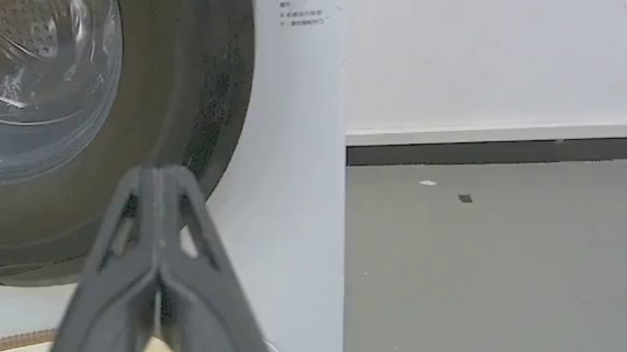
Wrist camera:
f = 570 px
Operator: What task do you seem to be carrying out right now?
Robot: I seem to be reaching toward the front of an appliance with a round door, though the exact goal isn't clear.
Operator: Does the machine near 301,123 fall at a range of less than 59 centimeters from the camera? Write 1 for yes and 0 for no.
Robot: 1
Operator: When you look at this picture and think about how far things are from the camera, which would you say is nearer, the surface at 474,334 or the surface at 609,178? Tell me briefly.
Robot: The closer one is the surface at 474,334.
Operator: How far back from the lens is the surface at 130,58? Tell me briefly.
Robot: I'd say 39.7 centimeters.
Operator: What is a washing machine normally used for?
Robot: Washing clothes
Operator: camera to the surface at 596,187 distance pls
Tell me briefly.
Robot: Maybe 103.0 centimeters.
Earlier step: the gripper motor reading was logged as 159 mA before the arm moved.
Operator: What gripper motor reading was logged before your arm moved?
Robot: 159 mA
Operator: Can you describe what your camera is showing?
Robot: A dark grey gripper is in front of a white appliance with a round, dark-rimmed door, beside a grey floor and a white surface with a dark strip along its bottom edge.
